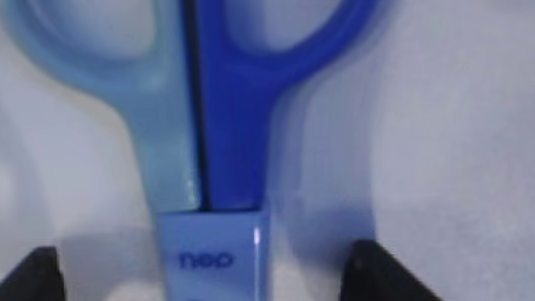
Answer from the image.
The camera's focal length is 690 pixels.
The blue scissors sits 3.3 cm from the gripper's fingertips.
